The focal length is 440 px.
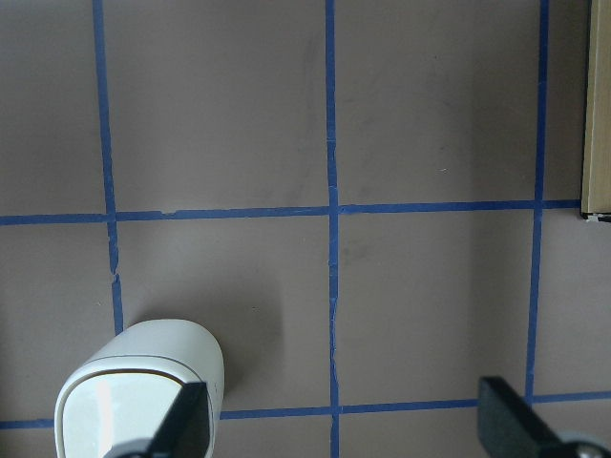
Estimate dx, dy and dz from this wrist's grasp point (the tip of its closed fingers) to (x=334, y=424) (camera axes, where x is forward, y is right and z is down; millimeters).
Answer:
(372, 21, 177)

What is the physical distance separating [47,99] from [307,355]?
1.299 ft

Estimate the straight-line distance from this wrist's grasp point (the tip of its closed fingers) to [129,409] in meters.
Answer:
0.284

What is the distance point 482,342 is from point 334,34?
1.276ft

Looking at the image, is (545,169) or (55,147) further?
(545,169)

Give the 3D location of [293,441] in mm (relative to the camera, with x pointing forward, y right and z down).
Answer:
(532, -17, 255)

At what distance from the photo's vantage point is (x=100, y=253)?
0.489 meters

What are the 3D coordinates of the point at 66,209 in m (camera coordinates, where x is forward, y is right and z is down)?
(0.480, -0.261, -0.021)

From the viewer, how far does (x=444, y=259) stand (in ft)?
1.680

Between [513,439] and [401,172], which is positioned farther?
[401,172]

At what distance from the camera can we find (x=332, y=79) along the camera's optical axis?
1.569 ft

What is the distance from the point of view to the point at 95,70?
1.502 feet

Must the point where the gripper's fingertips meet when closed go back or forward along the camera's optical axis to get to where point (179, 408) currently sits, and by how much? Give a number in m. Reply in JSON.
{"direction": "back", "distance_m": 0.035}

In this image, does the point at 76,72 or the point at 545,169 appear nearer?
the point at 76,72

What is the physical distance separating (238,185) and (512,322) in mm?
358

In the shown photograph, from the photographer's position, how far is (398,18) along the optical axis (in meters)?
0.473

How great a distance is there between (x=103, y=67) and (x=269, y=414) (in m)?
0.427

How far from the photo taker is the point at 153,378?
37.1 centimetres

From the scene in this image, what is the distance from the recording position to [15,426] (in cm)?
51.1

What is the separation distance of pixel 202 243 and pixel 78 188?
0.471ft

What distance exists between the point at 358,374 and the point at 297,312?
0.345ft

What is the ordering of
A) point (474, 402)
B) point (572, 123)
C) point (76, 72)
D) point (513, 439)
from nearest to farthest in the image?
1. point (513, 439)
2. point (76, 72)
3. point (572, 123)
4. point (474, 402)

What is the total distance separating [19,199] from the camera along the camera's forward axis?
0.475 m

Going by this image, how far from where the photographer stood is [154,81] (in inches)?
18.36

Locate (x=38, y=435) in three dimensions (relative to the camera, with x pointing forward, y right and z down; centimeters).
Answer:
(51.4, -31.3, 24.1)

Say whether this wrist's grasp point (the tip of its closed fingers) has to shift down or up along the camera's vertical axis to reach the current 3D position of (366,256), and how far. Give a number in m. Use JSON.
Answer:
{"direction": "up", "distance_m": 0.027}

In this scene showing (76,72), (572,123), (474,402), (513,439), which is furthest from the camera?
(474,402)
